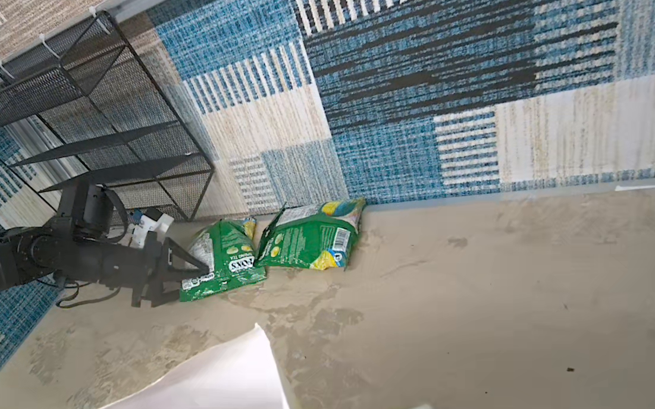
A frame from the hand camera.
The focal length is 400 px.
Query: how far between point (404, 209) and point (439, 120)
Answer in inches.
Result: Roughly 4.8 inches.
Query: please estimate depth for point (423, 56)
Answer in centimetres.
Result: Roughly 54.2 centimetres.
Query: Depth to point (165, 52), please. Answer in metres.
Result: Roughly 0.606 metres.
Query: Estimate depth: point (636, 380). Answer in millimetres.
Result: Roughly 385 millimetres.
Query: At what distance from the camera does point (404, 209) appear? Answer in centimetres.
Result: Roughly 62.7 centimetres.
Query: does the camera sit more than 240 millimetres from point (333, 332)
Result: Yes.
